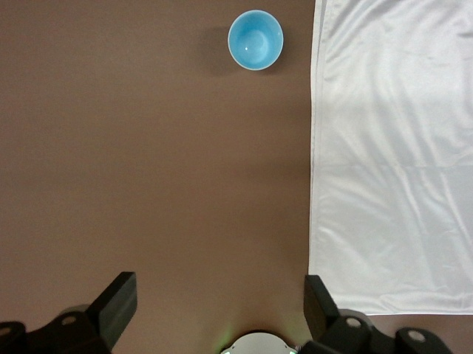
the blue cup side relative to gripper (left/right): right
the blue cup vertical misalignment, end effector frame: 27 centimeters up
